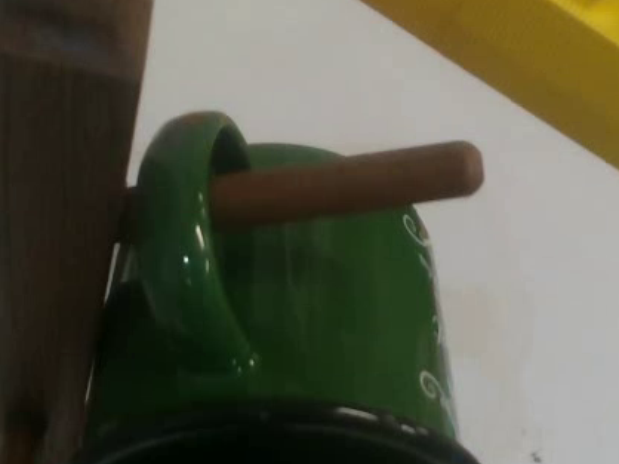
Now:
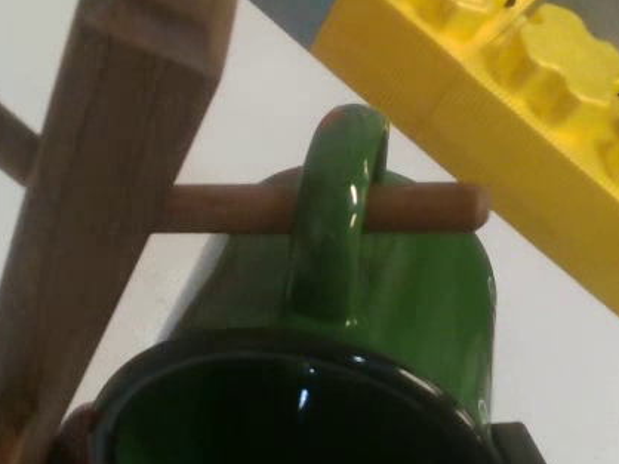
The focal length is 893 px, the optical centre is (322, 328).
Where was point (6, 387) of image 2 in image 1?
[9, 409]
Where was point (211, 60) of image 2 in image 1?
[124, 60]
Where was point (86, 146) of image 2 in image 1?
[15, 171]
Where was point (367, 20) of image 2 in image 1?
out of view
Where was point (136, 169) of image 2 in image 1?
[76, 188]
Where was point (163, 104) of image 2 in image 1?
[84, 118]
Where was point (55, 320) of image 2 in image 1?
[38, 343]
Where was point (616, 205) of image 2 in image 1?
out of view
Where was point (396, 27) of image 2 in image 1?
out of view
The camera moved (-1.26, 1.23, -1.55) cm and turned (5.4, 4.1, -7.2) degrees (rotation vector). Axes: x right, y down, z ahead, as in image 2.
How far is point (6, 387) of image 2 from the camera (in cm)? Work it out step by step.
In image 1: (9, 409)
Lens distortion: small
Corrected for the turn = (9, 409) rotated by (-5.4, -4.1, 7.2) degrees = (-82, 452)
Parallax in x = -82 − 6 = -88 px
Pixels from centre = -82 − 322 = -404 px
Depth = (focal length × move right − pixels from centre × move ahead) / parallax = (893 × (-1.26) − (-404) × (-1.55)) / (-88) = (-1125.18 − 626.2) / (-88) = -1751.38 / (-88) = 19.9 cm
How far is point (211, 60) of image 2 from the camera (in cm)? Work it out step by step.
In image 1: (124, 60)
Lens distortion: small
Corrected for the turn = (124, 60) rotated by (-5.4, -4.1, 7.2) degrees = (92, 119)
Parallax in x = 92 − 211 = -119 px
Pixels from centre = 92 − 322 = -230 px
Depth = (focal length × move right − pixels from centre × move ahead) / parallax = (893 × (-1.26) − (-230) × (-1.55)) / (-119) = (-1125.18 − 356.5) / (-119) = -1481.68 / (-119) = 12.5 cm
